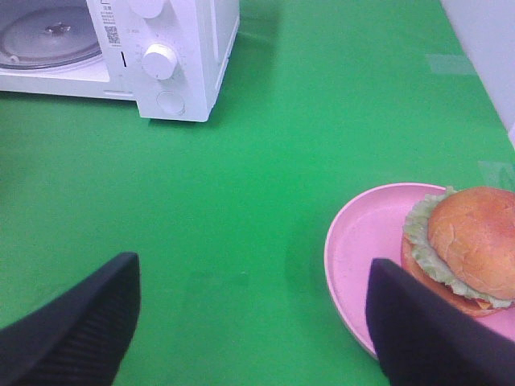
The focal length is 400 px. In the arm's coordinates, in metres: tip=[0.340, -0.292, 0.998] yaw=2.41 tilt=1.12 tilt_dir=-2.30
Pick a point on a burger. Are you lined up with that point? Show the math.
Burger: pixel (471, 245)
Spot straight below the gripper: below the image
Gap right in the image ≈ 0.177 m
Gap up in the image ≈ 0.125 m
Image right, in the arm's axes = (cos(yaw), sin(yaw)) = (cos(2.41), sin(2.41)) = (-0.744, 0.668)
Image up, in the arm's axes = (-sin(yaw), cos(yaw)) = (-0.668, -0.744)
Move = gap right × image right + gap up × image up = 0.177 × (-0.744, 0.668) + 0.125 × (-0.668, -0.744) = (-0.215, 0.025) m
Target = tip + move = (0.340, -0.292) + (-0.215, 0.025) = (0.125, -0.267) m
Length of the move = √((-0.215)² + 0.025²) = 0.216 m
Lined up (within 0.02 m)? 0.216 ≥ 0.02, so no
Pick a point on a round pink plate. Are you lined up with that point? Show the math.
Round pink plate: pixel (362, 242)
Spot straight below the gripper: below the image
Gap right in the image ≈ 0.115 m
Gap up in the image ≈ 0.179 m
Image right, in the arm's axes = (cos(yaw), sin(yaw)) = (cos(2.41), sin(2.41)) = (-0.744, 0.668)
Image up, in the arm's axes = (-sin(yaw), cos(yaw)) = (-0.668, -0.744)
Move = gap right × image right + gap up × image up = 0.115 × (-0.744, 0.668) + 0.179 × (-0.668, -0.744) = (-0.205, -0.056) m
Target = tip + move = (0.340, -0.292) + (-0.205, -0.056) = (0.135, -0.348) m
Length of the move = √((-0.205)² + (-0.056)²) = 0.213 m
Lined up (within 0.02 m)? 0.213 ≥ 0.02, so no
